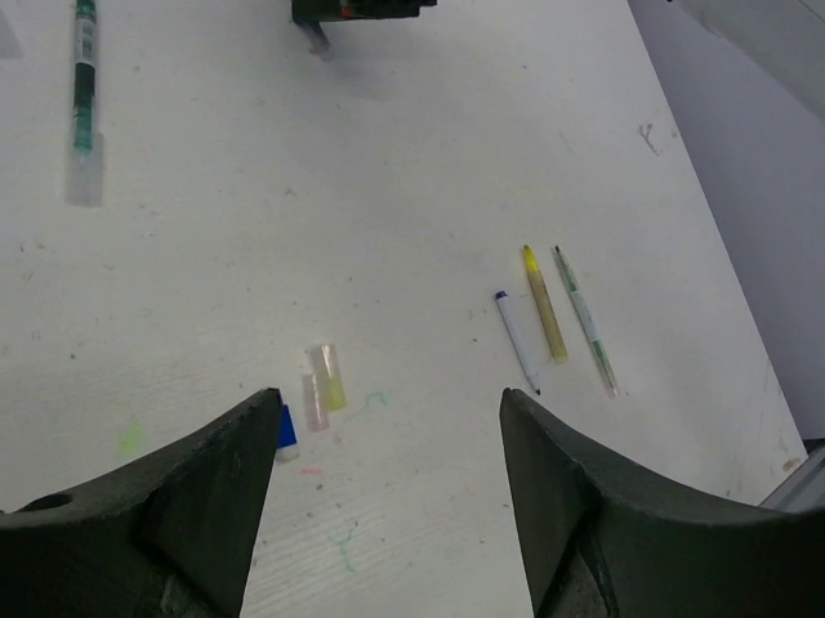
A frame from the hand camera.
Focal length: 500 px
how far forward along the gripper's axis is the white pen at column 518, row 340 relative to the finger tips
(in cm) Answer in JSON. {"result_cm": 17.2}
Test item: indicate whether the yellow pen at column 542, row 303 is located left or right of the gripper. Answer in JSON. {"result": "right"}
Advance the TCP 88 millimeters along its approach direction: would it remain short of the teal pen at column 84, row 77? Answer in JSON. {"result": true}
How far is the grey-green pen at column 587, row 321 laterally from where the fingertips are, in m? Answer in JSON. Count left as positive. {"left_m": -0.159}
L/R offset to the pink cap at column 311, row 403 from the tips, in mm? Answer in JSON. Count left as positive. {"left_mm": 56}
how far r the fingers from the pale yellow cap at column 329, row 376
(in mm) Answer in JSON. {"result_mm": 163}
